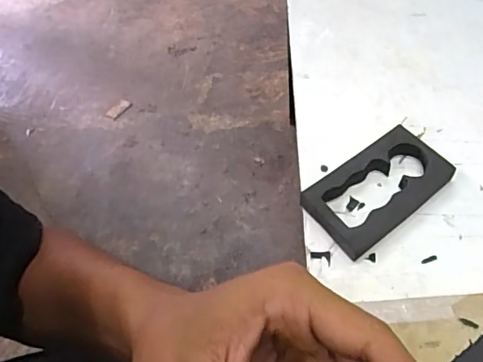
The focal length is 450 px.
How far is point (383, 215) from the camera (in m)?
0.456
